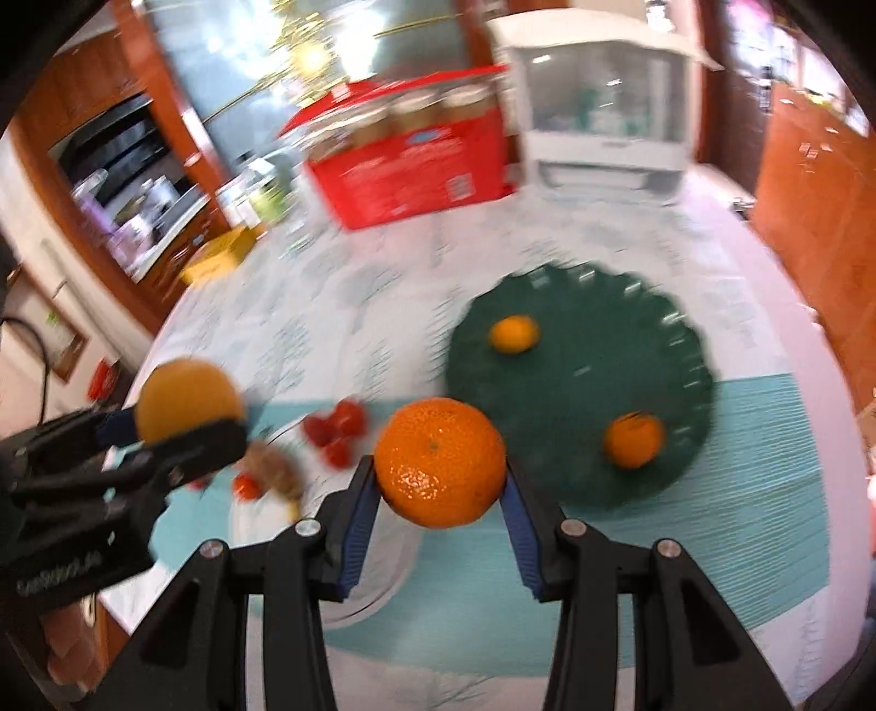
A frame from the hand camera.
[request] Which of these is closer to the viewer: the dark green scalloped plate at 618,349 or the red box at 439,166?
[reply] It looks like the dark green scalloped plate is nearer.
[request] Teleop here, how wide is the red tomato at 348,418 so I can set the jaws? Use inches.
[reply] About 1.4 in across.
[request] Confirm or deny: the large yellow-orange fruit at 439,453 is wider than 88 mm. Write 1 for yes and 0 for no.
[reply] 0
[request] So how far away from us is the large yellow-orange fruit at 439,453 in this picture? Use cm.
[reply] The depth is 10.1 cm.
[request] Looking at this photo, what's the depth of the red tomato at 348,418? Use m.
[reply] 0.280 m or so.
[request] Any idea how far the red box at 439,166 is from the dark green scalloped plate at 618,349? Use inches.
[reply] It's about 13.5 in.
